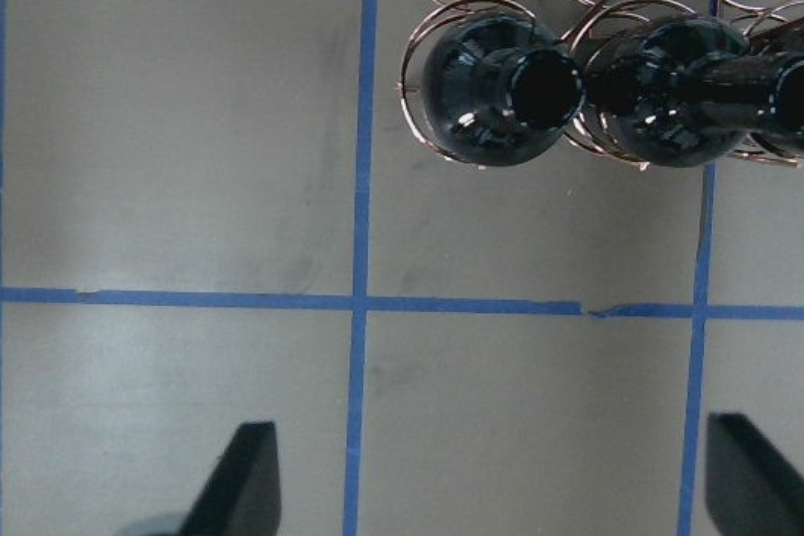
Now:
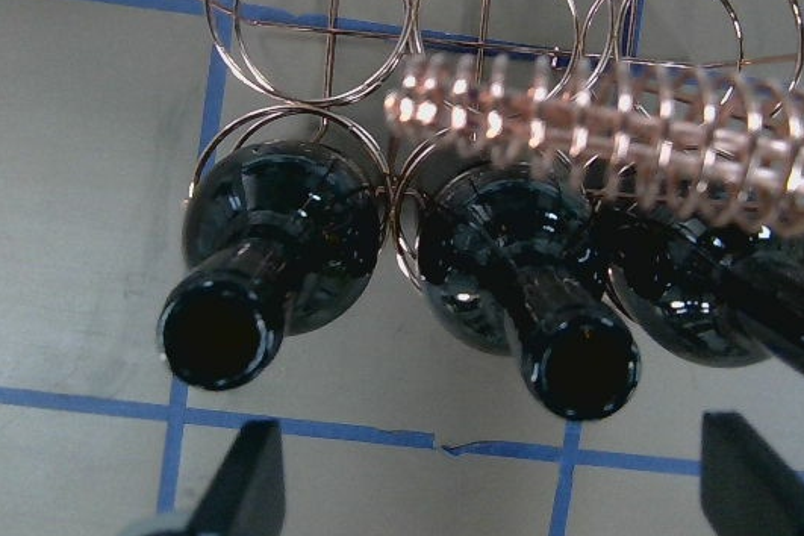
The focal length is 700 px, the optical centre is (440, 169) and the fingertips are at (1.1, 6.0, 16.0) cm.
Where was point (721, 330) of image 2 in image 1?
out of view
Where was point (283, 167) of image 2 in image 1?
[492, 27]
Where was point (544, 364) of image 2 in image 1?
[782, 90]
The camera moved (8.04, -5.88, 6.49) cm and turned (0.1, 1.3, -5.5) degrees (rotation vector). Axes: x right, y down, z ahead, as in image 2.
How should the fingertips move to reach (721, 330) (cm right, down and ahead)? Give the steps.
Same point in image 1: out of view, so can't triangulate
Depth by eye ≈ 24.8 cm
Right of the camera = (x - centre x) × depth / focal length = (721 - 440) × 24.8 / 700 = 10.0 cm
Down from the camera = (y - centre y) × depth / focal length = (330 - 169) × 24.8 / 700 = 5.7 cm
From the fingertips = (right, down, depth) - fingertips = (10.0, 5.7, 24.8) - (1.1, 6.0, 16.0) = (8.9, -0.3, 8.8) cm
Between the fingers? no
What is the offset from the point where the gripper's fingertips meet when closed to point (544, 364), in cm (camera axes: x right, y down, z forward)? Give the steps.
Same point in image 1: (782, 90)
Lens distortion: small
Without the rotation = (782, 90) rotated by (-0.1, -1.3, 5.5) degrees = (768, 124)
Parallax in y = 124 - 364 = -240 px
Pixels from centre = 124 - 169 = -45 px
Depth = (focal length × move down - pixels from centre × move ahead) / parallax = (700 × (-5.88) - (-45) × 6.49) / (-240) = (-4116 - (-292.05)) / (-240) = -3823.95 / (-240) = 15.9 cm
Right of the camera = (x - centre x) × depth / focal length = (544 - 440) × 15.9 / 700 = 2.4 cm
Down from the camera = (y - centre y) × depth / focal length = (364 - 169) × 15.9 / 700 = 4.4 cm
From the fingertips = (right, down, depth) - fingertips = (2.4, 4.4, 15.9) - (1.1, 6.0, 16.0) = (1.3, -1.6, -0.1) cm
Between the fingers? maybe
